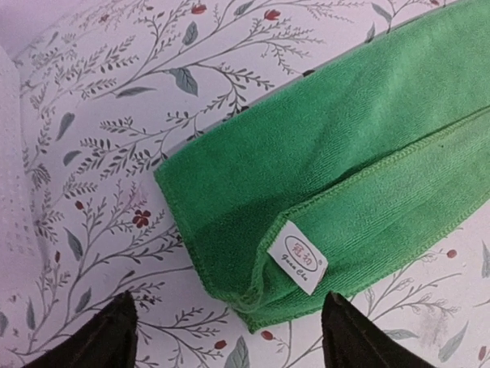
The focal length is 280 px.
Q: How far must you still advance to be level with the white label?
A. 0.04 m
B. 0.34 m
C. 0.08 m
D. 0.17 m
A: A
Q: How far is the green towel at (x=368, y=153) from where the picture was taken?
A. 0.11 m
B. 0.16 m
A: B
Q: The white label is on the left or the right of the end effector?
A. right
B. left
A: A
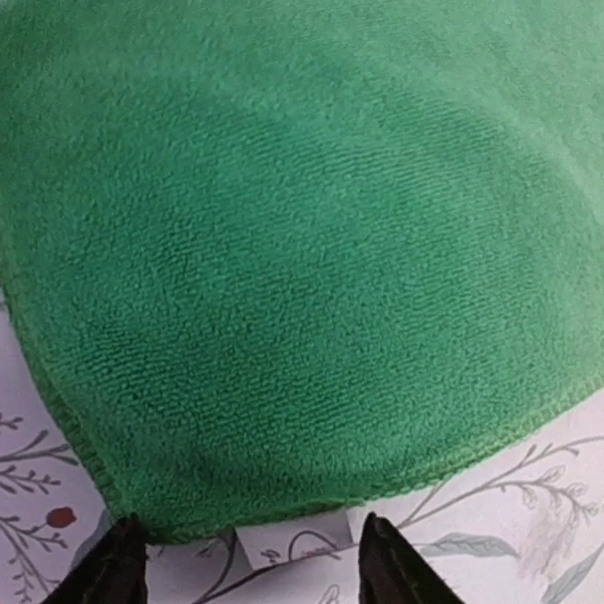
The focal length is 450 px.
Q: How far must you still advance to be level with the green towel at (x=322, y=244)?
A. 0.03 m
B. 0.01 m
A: A
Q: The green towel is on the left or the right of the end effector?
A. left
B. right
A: B
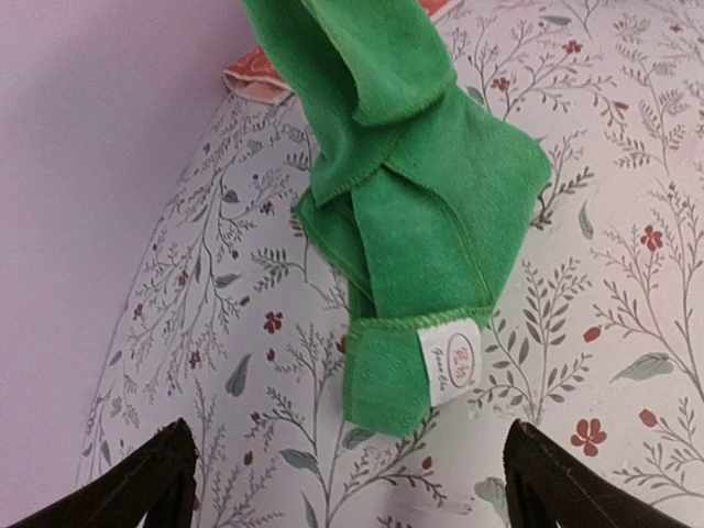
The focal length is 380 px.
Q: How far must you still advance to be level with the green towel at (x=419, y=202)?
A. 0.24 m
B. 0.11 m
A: B
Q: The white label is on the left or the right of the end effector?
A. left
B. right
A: B
